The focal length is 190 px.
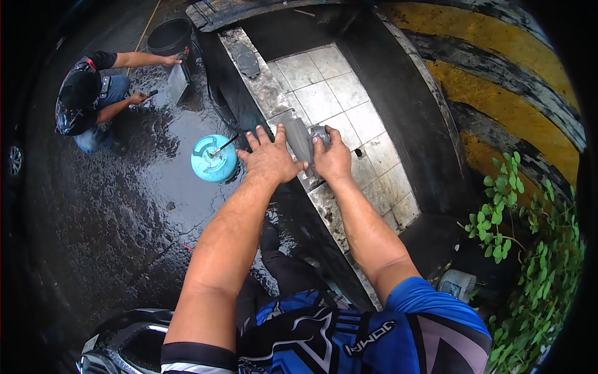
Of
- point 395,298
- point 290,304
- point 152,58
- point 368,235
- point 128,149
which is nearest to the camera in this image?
point 395,298

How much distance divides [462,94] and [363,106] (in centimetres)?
54.9

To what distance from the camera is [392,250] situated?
1.064ft

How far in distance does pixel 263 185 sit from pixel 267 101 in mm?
239

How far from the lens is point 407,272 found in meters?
0.270

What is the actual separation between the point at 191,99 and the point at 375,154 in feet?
4.094

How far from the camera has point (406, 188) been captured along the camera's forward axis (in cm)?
103.3

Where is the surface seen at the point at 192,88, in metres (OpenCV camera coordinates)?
(-0.730, -0.728, 0.995)

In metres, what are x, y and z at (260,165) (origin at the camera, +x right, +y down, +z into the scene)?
(-0.072, -0.056, 0.343)

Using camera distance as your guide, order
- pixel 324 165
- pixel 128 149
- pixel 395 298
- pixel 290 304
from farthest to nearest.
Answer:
1. pixel 128 149
2. pixel 290 304
3. pixel 324 165
4. pixel 395 298

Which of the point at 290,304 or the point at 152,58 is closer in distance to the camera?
the point at 290,304

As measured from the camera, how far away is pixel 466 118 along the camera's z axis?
1.877 feet

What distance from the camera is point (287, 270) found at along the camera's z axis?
778mm

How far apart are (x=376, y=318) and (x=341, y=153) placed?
1.046ft

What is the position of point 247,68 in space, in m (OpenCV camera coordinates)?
(-0.131, -0.314, 0.386)

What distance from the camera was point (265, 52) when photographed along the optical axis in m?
0.710

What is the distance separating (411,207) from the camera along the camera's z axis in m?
1.050

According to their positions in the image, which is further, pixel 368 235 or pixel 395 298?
pixel 368 235

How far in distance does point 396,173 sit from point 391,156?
10.3 centimetres

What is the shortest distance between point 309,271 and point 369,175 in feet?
1.895

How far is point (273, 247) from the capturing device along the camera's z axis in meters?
1.175

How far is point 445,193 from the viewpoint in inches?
31.52

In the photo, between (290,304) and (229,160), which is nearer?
(290,304)
